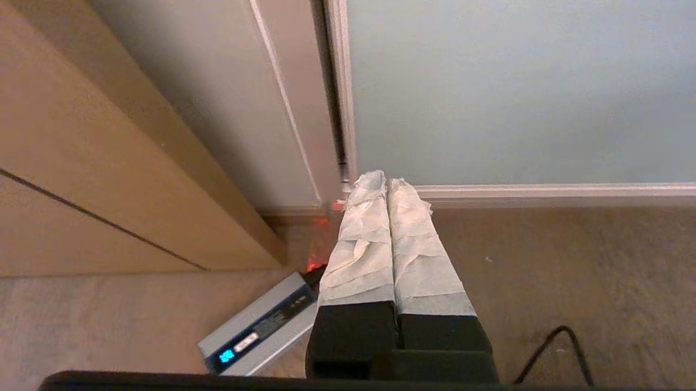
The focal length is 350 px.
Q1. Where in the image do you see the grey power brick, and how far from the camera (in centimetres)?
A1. (x=255, y=326), 56.8cm

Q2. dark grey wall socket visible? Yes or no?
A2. No

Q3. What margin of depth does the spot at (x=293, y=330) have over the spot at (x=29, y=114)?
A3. About 30.0cm

